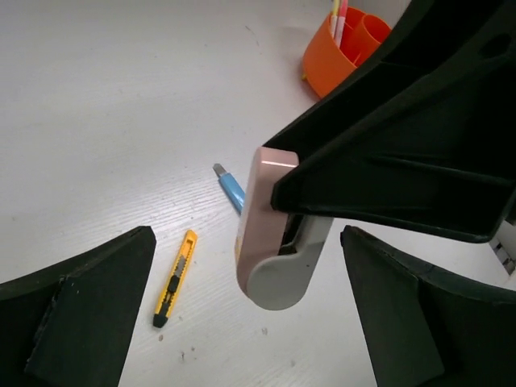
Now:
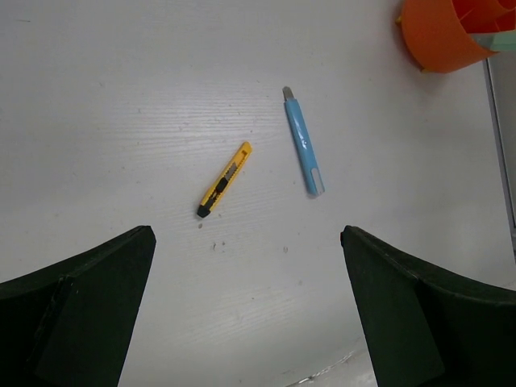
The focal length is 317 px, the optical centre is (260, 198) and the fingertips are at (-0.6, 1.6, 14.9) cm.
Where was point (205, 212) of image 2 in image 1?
[162, 320]
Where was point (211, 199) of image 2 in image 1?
[165, 303]
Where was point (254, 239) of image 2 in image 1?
[226, 331]
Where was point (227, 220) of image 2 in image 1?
[190, 320]
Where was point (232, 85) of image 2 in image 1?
[159, 178]
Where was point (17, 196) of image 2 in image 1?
out of view
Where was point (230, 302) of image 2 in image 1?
out of view
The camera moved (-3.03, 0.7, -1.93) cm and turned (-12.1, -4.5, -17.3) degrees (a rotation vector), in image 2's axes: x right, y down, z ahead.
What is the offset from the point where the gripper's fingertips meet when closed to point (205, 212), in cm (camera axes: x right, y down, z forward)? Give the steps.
In image 1: (162, 320)
Lens distortion: small
Without the rotation = (162, 320) rotated by (12.1, 4.5, 17.3) degrees = (172, 219)
Disparity in x = 172 - 205 = -33 px
Pixels from centre = 172 - 260 = -88 px
Depth = (focal length * move right - pixels from centre * move ahead) / disparity = (317 * (-3.03) - (-88) * (-1.93)) / (-33) = (-960.51 - 169.84) / (-33) = -1130.35 / (-33) = 34.3 cm
Right of the camera = (x - centre x) * depth / focal length = (205 - 260) * 34.3 / 317 = -6.0 cm
Down from the camera = (y - centre y) * depth / focal length = (212 - 198) * 34.3 / 317 = 1.5 cm
From the fingertips = (right, down, depth) - fingertips = (-6.0, 1.5, 34.3) - (-0.6, 1.6, 14.9) = (-5.4, -0.1, 19.4) cm
Is that point where the fingertips would close? no
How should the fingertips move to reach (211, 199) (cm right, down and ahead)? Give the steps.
In image 1: (165, 303)
Lens distortion: small
Without the rotation = (165, 303) rotated by (12.1, 4.5, 17.3) degrees = (179, 205)
Disparity in x = 179 - 211 = -32 px
Pixels from centre = 179 - 260 = -81 px
Depth = (focal length * move right - pixels from centre * move ahead) / disparity = (317 * (-3.03) - (-81) * (-1.93)) / (-32) = (-960.51 - 156.33) / (-32) = -1116.84 / (-32) = 34.9 cm
Right of the camera = (x - centre x) * depth / focal length = (211 - 260) * 34.9 / 317 = -5.4 cm
Down from the camera = (y - centre y) * depth / focal length = (199 - 198) * 34.9 / 317 = 0.1 cm
From the fingertips = (right, down, depth) - fingertips = (-5.4, 0.1, 34.9) - (-0.6, 1.6, 14.9) = (-4.8, -1.5, 20.0) cm
Is that point where the fingertips would close? no
